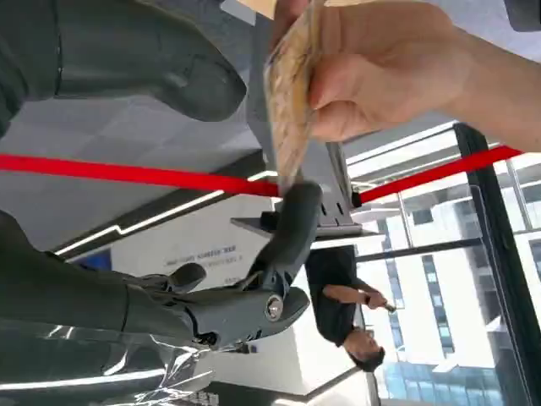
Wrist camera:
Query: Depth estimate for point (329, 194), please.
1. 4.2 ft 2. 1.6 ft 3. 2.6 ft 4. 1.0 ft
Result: 1.
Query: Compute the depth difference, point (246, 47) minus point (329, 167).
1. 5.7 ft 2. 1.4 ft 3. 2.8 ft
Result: 2.
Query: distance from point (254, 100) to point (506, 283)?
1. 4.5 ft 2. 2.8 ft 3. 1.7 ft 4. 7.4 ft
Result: 4.
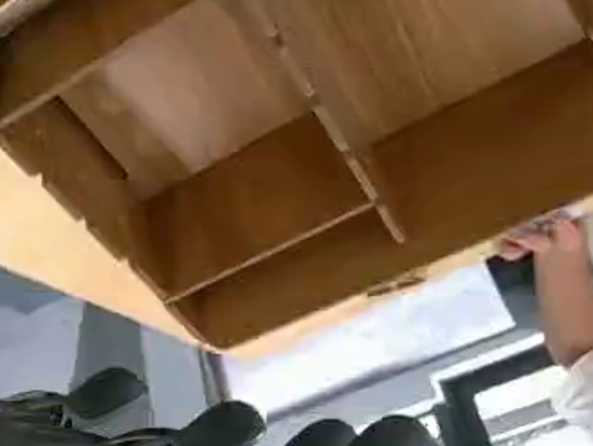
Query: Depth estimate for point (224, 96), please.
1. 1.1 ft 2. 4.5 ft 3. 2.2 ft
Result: 1.
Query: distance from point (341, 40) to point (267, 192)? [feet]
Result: 0.2 ft
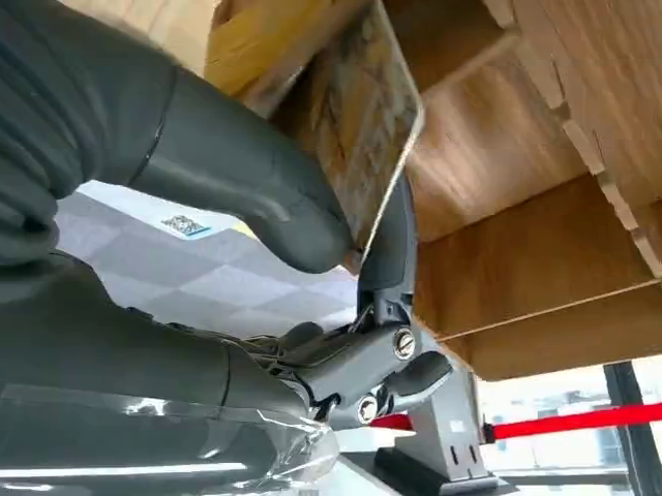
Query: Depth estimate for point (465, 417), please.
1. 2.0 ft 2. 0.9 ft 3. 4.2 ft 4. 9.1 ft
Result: 3.
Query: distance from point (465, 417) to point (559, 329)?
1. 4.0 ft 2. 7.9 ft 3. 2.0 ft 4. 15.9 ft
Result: 1.
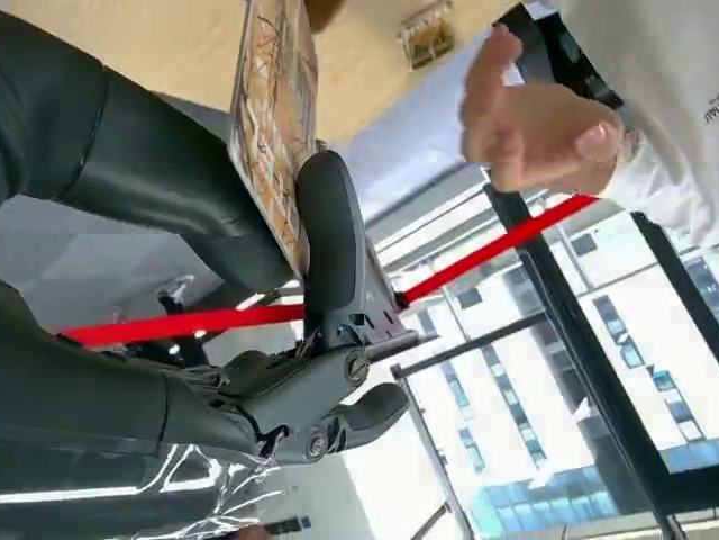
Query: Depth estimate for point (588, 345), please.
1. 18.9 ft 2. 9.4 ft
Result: 2.
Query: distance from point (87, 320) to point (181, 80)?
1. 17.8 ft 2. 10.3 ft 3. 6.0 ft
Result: 2.
